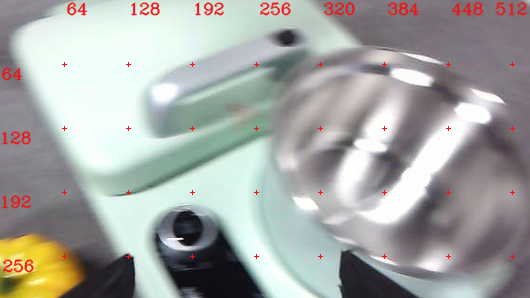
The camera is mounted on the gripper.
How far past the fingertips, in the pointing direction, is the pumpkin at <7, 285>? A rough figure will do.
Looking down the gripper's axis, the fingertips are behind the pumpkin at <7, 285> by 120 mm.
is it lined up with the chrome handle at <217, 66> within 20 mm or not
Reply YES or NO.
NO
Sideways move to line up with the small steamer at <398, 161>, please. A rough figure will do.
The sideways correction needed to align the end effector with the small steamer at <398, 161> is 110 mm right.
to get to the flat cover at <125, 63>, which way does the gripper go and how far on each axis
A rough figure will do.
The three-part move needed to put the fingertips on the flat cover at <125, 63> is 87 mm left, 27 mm up and 231 mm forward.
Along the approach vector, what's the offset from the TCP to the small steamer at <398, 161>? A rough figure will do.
In the pointing direction, the distance still to close between the jaws and the small steamer at <398, 161> is 168 mm.
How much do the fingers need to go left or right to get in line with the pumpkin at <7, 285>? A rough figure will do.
Taken left-right from the claw, the pumpkin at <7, 285> is located 145 mm left.
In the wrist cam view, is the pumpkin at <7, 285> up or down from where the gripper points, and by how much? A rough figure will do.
The up/down offset of the pumpkin at <7, 285> from the tool axis, in the gripper's own frame, is 96 mm down.
